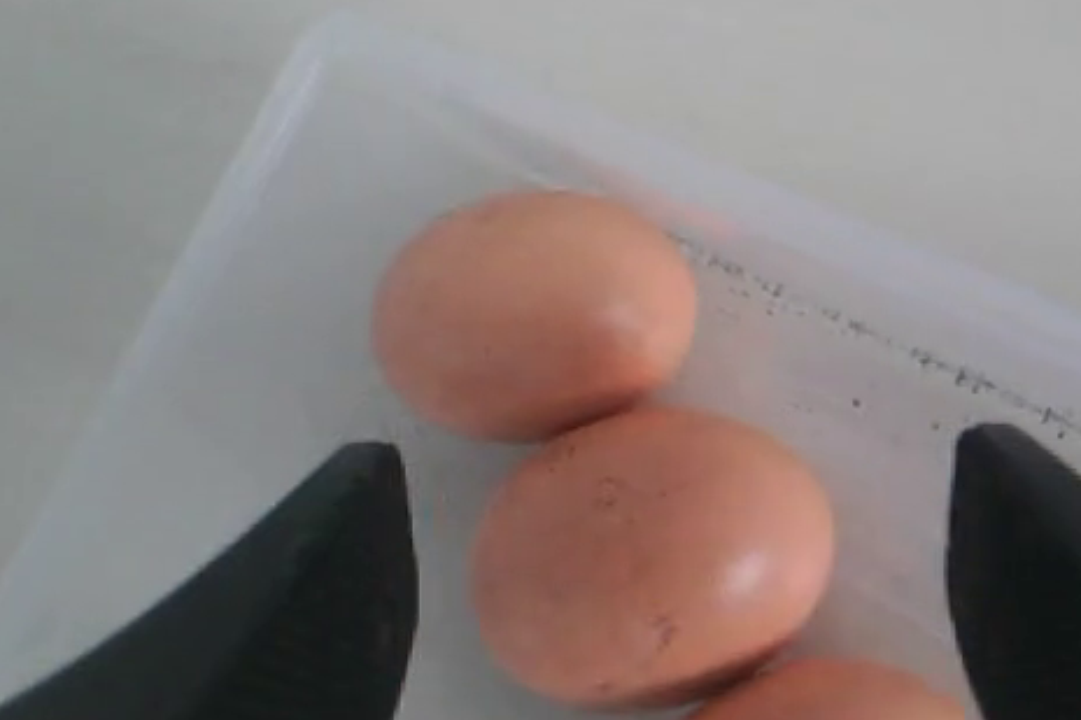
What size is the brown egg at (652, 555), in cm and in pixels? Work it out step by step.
Real size ≈ 5.5 cm
Edges: (485, 639), (812, 476)
Size in the image = √((812 − 485)² + (639 − 476)²) = 365 px
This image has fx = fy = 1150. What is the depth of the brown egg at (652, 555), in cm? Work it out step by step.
Distance from the camera = focal length × real size ÷ size in the image = 1150 × 5.5 ÷ 365 = 17.3 cm
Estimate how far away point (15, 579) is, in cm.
25.6
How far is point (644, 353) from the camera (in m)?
0.172
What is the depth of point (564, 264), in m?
0.178
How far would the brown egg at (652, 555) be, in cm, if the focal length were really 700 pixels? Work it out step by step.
Distance from the camera = focal length × real size ÷ size in the image = 700 × 5.5 ÷ 365 = 10.5 cm
